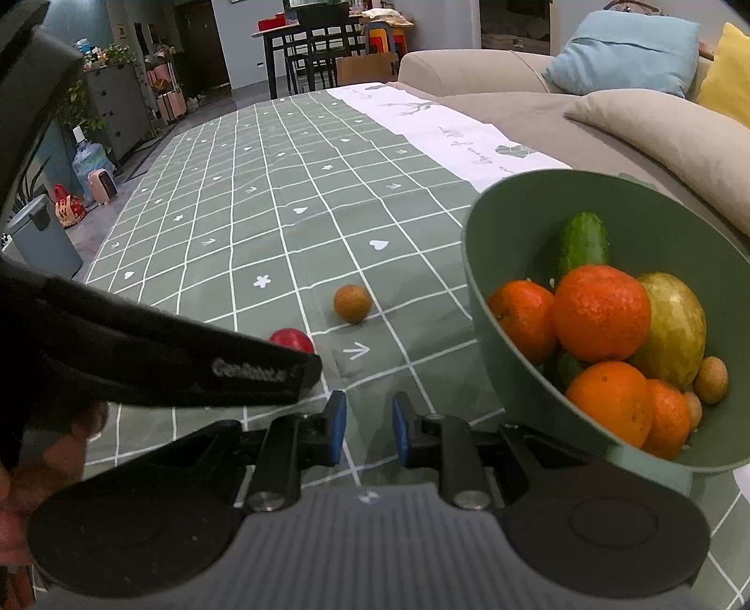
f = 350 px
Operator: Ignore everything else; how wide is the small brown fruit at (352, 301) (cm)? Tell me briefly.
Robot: I'd say 2.4 cm.
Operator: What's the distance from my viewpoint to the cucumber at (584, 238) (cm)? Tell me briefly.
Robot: Roughly 17.2 cm from the viewpoint.
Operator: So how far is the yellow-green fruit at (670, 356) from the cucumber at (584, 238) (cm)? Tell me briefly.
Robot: About 8.4 cm, straight-line.
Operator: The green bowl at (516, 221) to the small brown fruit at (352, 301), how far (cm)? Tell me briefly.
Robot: About 10.9 cm apart.
